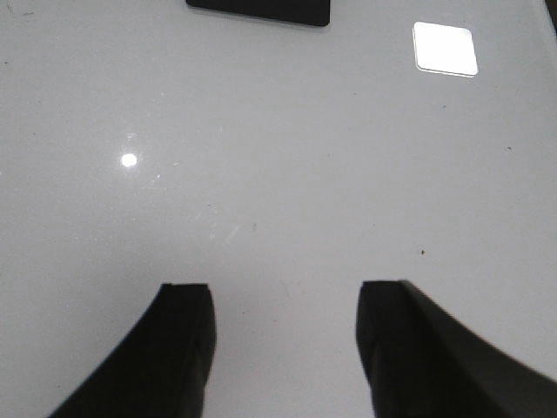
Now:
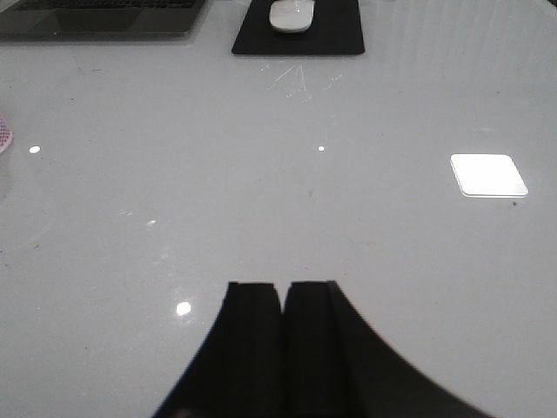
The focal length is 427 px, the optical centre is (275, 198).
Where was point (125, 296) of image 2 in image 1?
[86, 337]
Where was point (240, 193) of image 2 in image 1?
[190, 222]
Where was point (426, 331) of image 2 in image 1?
[330, 378]
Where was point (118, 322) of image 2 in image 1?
[82, 364]
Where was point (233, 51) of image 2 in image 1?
[189, 3]
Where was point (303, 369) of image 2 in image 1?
on the gripper
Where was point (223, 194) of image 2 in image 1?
[173, 222]
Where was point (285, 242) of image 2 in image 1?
[228, 283]
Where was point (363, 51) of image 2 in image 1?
[328, 22]
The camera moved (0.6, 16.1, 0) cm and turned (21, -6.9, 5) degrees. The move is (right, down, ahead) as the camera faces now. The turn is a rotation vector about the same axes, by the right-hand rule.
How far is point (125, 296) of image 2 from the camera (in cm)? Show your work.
Same point in image 1: (86, 337)
Lens distortion: small
Without the rotation = (86, 337) rotated by (-21, 6.9, -5) degrees = (133, 549)
Parallax in y = 549 - 296 = 253 px
Pixels from centre = 549 - 198 = 351 px
Depth = (focal length * move down - pixels from centre * move ahead) / parallax = (427 * 16.1 - 351 * 0) / 253 = (6874.7 - 0) / 253 = 6874.7 / 253 = 27.2 cm
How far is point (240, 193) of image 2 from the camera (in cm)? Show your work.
Same point in image 1: (190, 222)
Lens distortion: small
Without the rotation = (190, 222) rotated by (-21, 6.9, -5) degrees = (247, 394)
Parallax in y = 394 - 193 = 201 px
Pixels from centre = 394 - 198 = 196 px
Depth = (focal length * move down - pixels from centre * move ahead) / parallax = (427 * 16.1 - 196 * 0) / 201 = (6874.7 - 0) / 201 = 6874.7 / 201 = 34.2 cm
